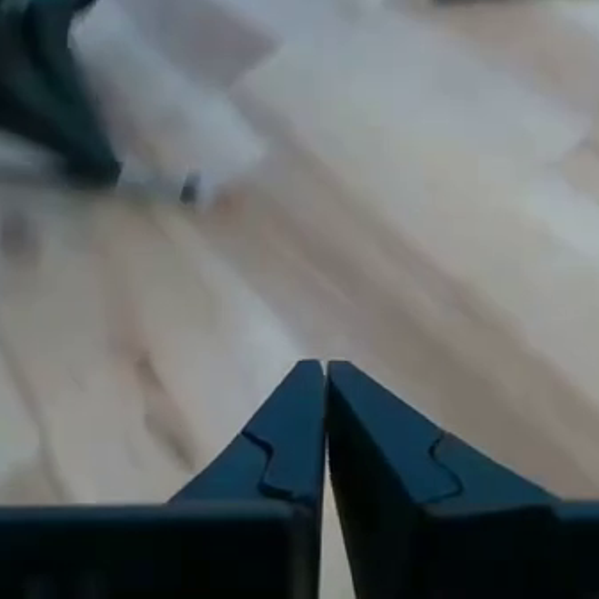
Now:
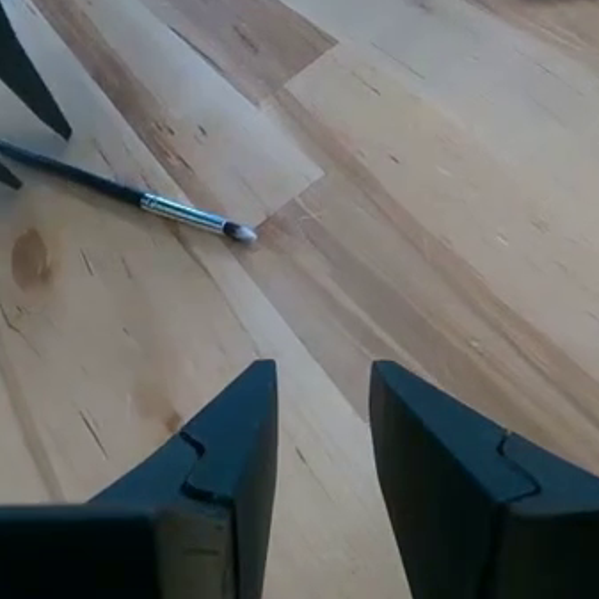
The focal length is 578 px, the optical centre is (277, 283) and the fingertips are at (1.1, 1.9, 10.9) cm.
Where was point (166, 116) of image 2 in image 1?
[136, 110]
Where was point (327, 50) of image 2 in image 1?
[275, 49]
